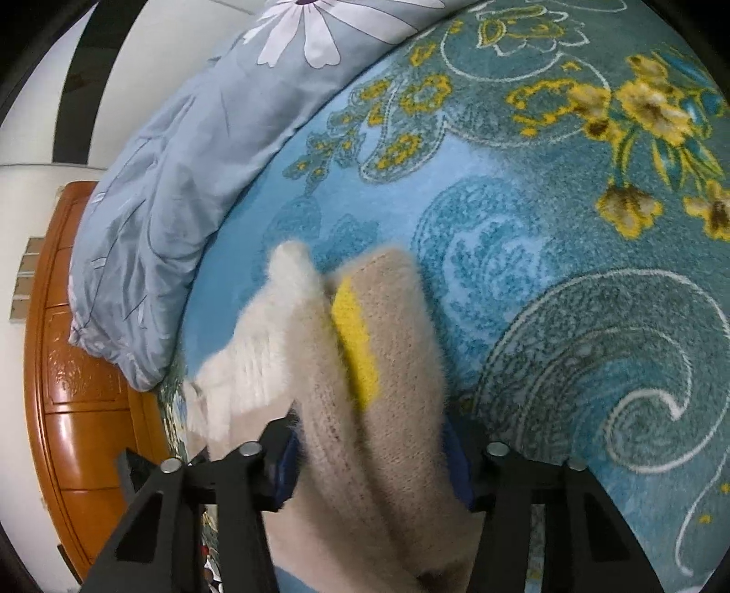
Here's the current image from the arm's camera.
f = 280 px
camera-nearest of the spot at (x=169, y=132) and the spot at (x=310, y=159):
spot at (x=310, y=159)
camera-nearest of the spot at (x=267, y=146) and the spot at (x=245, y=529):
spot at (x=245, y=529)
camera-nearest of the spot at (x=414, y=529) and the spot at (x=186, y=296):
spot at (x=414, y=529)
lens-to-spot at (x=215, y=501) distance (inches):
2.5
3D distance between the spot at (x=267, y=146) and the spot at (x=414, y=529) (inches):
12.7
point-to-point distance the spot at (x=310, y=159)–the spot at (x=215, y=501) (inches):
9.3
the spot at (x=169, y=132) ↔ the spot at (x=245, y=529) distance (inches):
24.7
